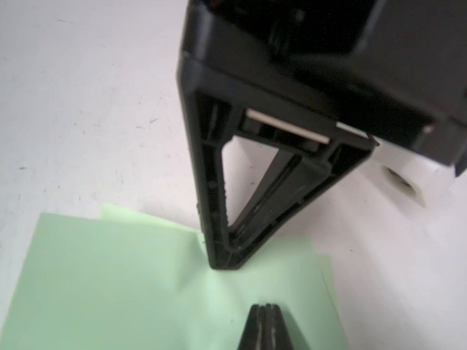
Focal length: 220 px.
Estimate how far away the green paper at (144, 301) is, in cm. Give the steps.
Real size ≈ 13.5 cm
Endpoints: (12, 301), (331, 301)
Apparent size = 331 - 12 = 319 px
Distance from the camera = focal length × real size / apparent size = 220 × 13.5 / 319 = 9.3 cm
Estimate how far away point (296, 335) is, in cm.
9.9
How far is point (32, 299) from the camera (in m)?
0.089
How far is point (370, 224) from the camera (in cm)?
13.7
